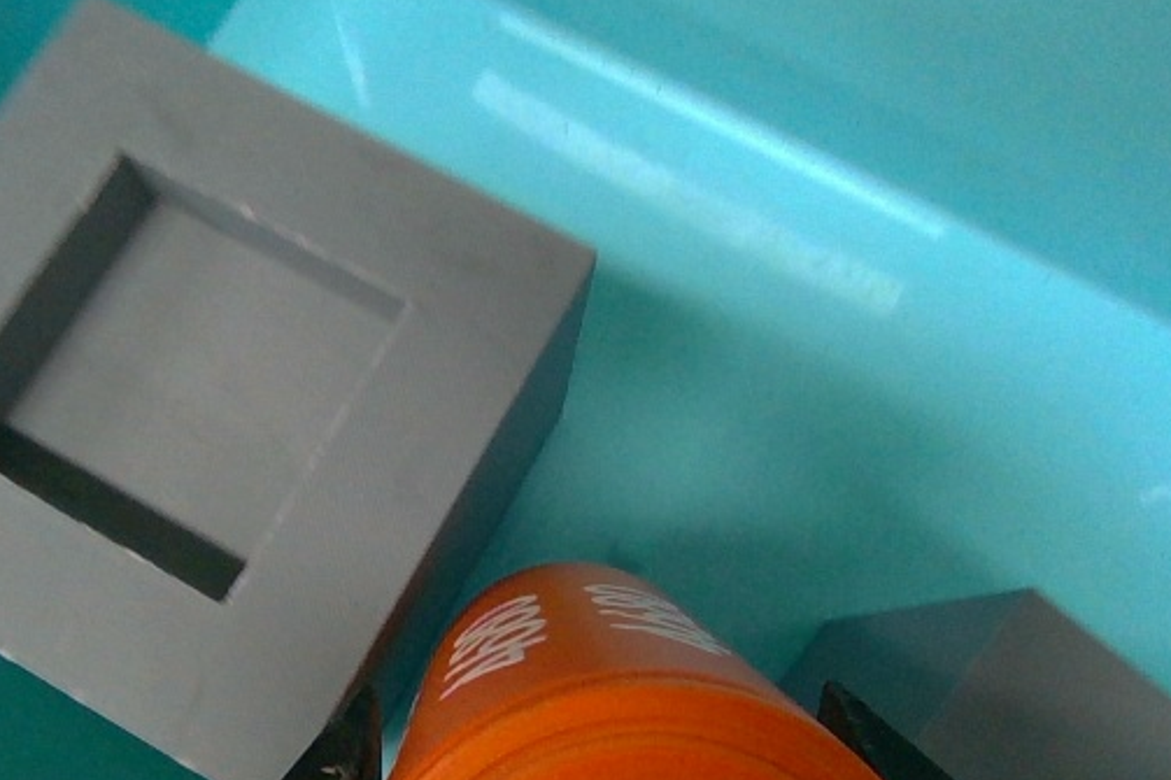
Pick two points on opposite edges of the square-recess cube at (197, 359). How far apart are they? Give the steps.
Real size ≈ 8.0 cm
Edge pixels: (15, 659), (342, 122)
Apparent size = √((342 - 15)² + (659 - 122)²) = 629 px
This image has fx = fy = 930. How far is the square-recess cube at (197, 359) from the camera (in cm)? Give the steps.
Distance = focal length · real size / apparent size = 930 · 8.0 / 629 = 11.8 cm
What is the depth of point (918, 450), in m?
0.197
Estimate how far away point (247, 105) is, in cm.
12.4
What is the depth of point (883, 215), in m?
0.206
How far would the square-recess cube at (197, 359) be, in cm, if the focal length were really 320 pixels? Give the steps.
Distance = focal length · real size / apparent size = 320 · 8.0 / 629 = 4.1 cm
